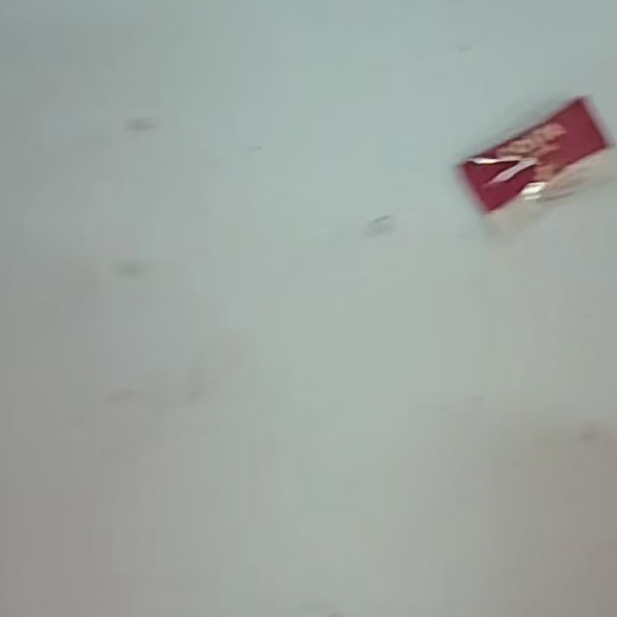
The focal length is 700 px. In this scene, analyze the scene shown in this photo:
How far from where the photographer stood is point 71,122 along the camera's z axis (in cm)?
32.3

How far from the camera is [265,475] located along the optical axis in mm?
308

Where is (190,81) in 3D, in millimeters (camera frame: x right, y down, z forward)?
(-56, -109, 330)

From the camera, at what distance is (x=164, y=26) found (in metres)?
0.335

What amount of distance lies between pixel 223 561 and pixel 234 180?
0.163 meters

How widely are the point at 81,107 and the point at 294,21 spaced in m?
0.110

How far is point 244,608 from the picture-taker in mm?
298

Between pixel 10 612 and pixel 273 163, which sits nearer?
pixel 10 612

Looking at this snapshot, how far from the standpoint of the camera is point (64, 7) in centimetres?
33.7

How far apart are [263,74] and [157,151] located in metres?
0.063

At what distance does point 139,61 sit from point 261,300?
13.3 centimetres

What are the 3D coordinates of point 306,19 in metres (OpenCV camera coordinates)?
(-0.001, -0.143, 0.335)

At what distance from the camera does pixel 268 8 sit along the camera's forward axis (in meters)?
0.336

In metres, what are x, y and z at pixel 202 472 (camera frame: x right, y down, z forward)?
(-0.044, 0.068, 0.305)

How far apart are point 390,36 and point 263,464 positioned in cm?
21.1

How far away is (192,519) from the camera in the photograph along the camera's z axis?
0.991 ft

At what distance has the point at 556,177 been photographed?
289 mm

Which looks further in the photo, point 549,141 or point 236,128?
point 236,128

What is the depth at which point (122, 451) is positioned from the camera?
0.982ft

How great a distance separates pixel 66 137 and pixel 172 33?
73mm
